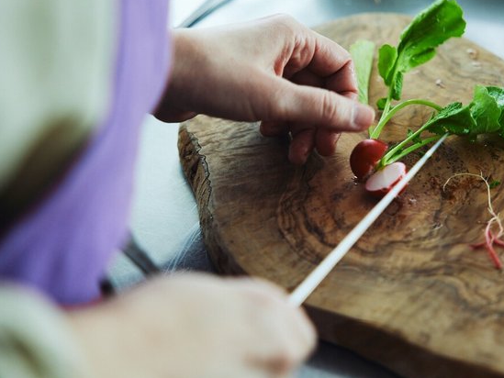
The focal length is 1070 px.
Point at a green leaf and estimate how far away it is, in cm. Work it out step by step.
Position in the image: (420, 42)
Endpoints: (383, 80), (457, 4)
Size in the image = √((457 − 383)² + (80 − 4)²) = 106 px
Physical size ≈ 7.3 cm
Depth = focal length × physical size ÷ size in the image = 1070 × 7.3 ÷ 106 = 73.7 cm
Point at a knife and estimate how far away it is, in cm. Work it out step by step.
Position in the image: (354, 234)
Endpoints: (292, 304), (446, 133)
Size in the image = √((446 − 292)² + (304 − 133)²) = 230 px
Physical size ≈ 13.0 cm
Depth = focal length × physical size ÷ size in the image = 1070 × 13.0 ÷ 230 = 60.5 cm
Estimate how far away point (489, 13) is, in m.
0.90
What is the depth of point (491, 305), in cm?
60.9
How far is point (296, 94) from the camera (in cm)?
65.3
